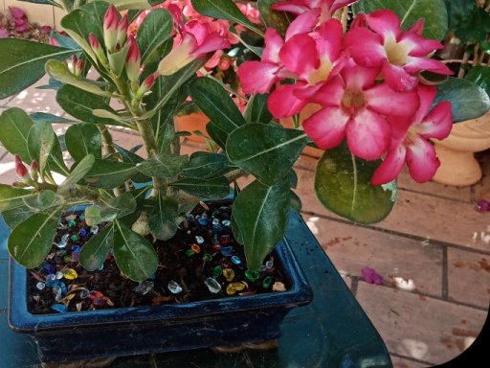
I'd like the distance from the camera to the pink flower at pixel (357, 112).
In camera coordinates, the pink flower at pixel (357, 112) has a depth of 31.6 inches.
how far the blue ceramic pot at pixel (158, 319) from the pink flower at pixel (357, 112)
The real-world distance between the blue ceramic pot at pixel (158, 319) and the pink flower at pixel (357, 112) is approximately 11.2 inches.
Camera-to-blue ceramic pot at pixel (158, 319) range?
Seen from the camera, the blue ceramic pot at pixel (158, 319) lies at a depth of 38.0 inches.
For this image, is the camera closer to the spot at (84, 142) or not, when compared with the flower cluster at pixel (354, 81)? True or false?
false
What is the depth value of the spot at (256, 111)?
In camera coordinates, the spot at (256, 111) has a depth of 38.3 inches.
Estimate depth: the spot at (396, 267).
Looking through the camera, the spot at (396, 267) is about 72.5 inches away.
